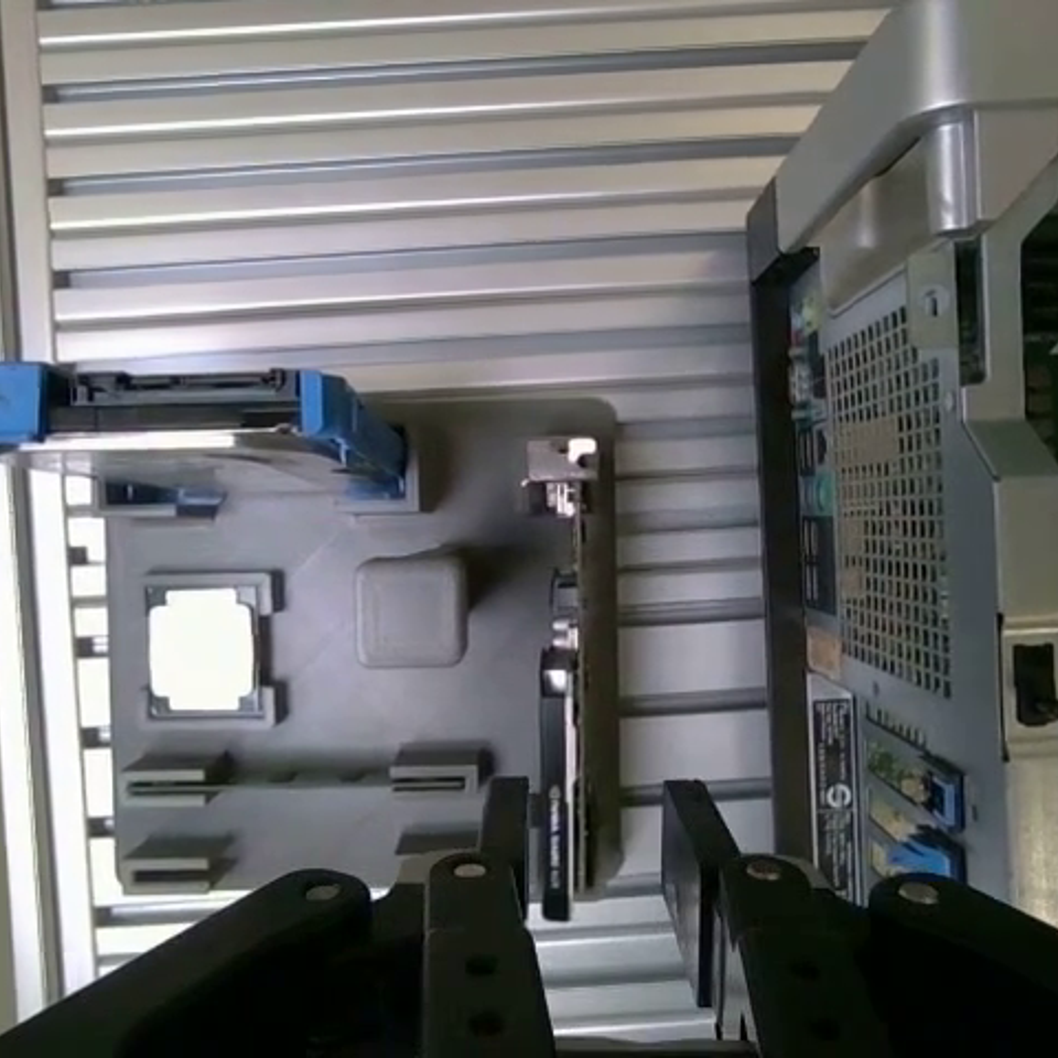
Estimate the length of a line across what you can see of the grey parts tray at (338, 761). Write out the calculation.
True size: about 21.3 cm
Edges: (111, 651), (615, 640)
Apparent size = sqrt((615 - 111)^2 + (651 - 640)^2) = 504 px
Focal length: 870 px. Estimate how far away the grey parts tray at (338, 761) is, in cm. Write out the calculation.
Depth = focal length * true size / apparent size = 870 * 21.3 / 504 = 36.8 cm
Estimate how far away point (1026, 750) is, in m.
0.205
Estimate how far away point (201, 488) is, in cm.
34.3
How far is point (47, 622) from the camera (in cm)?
37.3
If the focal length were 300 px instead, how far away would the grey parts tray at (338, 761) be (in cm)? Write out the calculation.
Depth = focal length * true size / apparent size = 300 * 21.3 / 504 = 12.7 cm
